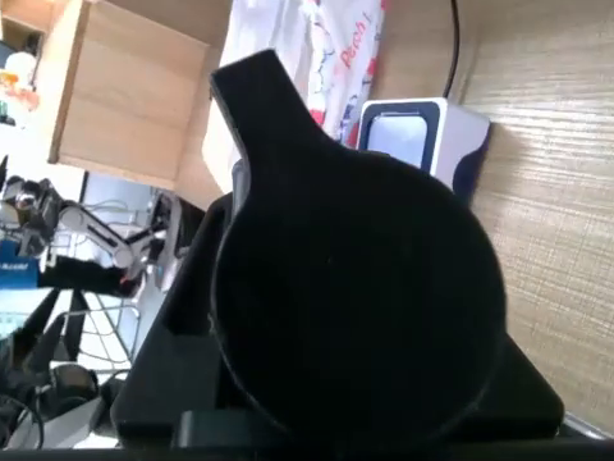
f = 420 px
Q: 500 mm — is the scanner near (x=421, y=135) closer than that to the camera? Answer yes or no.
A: Yes
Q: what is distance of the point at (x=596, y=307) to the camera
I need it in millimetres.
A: 296
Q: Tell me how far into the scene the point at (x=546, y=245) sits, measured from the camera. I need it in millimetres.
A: 323
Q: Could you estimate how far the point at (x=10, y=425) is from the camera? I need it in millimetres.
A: 476
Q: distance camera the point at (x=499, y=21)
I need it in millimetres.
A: 382
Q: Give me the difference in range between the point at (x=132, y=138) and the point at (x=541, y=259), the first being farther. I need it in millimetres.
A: 530
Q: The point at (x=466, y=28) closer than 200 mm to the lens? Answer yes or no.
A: No
